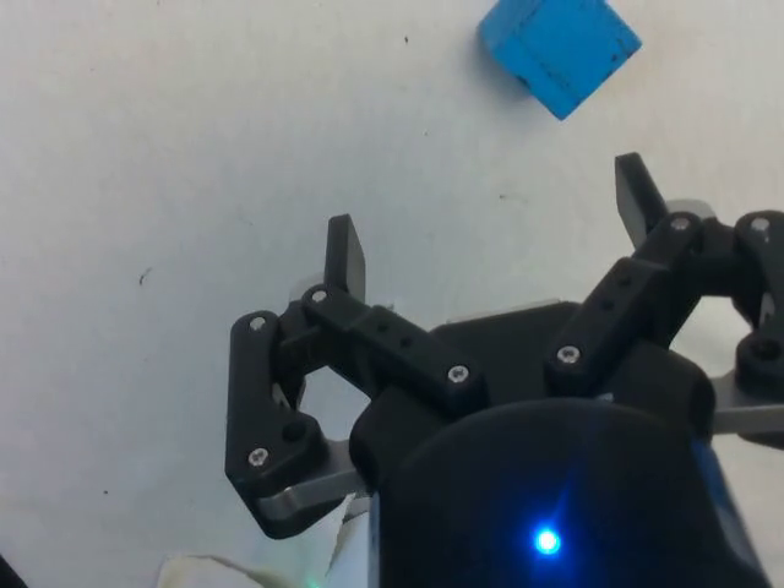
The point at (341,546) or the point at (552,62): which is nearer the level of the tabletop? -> point at (341,546)
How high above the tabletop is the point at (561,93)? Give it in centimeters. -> 5.0
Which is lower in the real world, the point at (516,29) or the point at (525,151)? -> point at (525,151)
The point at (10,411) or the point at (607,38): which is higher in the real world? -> point at (607,38)
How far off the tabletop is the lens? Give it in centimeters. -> 39.0
